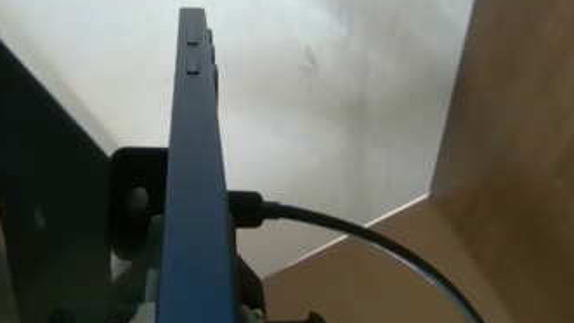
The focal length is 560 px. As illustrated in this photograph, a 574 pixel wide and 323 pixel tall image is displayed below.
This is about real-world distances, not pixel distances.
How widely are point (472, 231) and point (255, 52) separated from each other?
53.3 centimetres

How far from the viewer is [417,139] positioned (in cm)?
79.0

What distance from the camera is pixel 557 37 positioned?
1.549 feet

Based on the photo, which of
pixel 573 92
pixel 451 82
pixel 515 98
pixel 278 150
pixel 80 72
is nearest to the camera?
pixel 80 72

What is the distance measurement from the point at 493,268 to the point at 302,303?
0.946 feet

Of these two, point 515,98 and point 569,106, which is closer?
point 569,106

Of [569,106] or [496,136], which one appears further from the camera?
[496,136]

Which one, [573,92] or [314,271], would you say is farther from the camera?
[314,271]

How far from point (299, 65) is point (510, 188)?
0.312m

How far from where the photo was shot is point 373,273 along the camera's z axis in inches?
37.53

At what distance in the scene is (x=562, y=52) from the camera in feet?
1.560

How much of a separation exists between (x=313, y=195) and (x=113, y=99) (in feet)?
1.310

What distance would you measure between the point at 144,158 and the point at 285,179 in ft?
1.621

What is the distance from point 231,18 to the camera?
1.408ft

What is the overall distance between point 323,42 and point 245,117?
10.7 centimetres

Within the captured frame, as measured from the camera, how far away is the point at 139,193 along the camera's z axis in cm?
22.1

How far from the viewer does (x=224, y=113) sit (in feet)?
1.747

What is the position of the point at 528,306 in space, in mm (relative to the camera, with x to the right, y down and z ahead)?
(316, 191, 810)

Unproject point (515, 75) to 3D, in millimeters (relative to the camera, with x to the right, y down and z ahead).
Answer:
(212, -82, 556)

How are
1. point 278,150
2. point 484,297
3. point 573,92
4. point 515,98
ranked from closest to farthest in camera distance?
point 573,92, point 515,98, point 278,150, point 484,297

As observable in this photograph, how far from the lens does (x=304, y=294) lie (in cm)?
93.7

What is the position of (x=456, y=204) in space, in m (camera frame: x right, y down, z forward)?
(0.248, 0.061, 0.883)

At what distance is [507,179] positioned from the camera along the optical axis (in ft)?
2.236
